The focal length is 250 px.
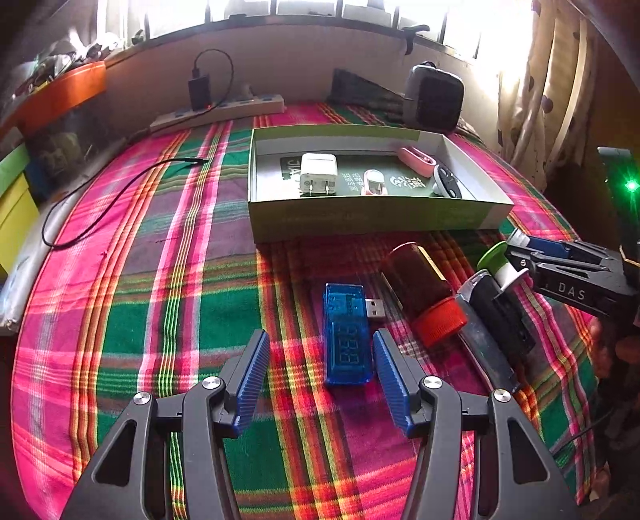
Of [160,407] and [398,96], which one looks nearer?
[160,407]

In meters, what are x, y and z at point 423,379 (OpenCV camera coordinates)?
(0.036, 0.038, 0.075)

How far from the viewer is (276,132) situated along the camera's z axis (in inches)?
9.33

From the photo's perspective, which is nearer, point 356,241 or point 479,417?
point 479,417

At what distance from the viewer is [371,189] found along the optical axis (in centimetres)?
18.9

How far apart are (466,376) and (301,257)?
0.430 ft

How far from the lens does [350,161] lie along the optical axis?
0.253 m

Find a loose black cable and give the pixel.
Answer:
(103,213)

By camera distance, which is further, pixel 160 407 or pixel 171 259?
pixel 171 259

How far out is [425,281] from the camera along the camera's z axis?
0.402 ft

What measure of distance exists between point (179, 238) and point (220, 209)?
4.4 cm

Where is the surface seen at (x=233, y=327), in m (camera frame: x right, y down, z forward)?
(-0.049, 0.032, 0.131)

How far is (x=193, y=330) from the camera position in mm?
127

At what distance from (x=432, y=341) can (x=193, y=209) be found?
21.1 centimetres

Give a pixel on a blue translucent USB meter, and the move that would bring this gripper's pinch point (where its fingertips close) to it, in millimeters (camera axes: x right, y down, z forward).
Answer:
(347,332), offset (14, -5, -11)

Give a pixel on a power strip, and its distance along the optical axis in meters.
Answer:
[220, 112], 0.348 meters

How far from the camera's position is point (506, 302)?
0.125m

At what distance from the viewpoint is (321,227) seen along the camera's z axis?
0.167 metres

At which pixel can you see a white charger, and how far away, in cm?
[317,171], 19.6 cm

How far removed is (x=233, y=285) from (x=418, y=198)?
13.9cm

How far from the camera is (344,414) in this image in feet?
0.345

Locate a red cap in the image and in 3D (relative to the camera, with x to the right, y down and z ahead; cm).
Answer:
[440, 322], at (6.1, 2.5, 11.2)
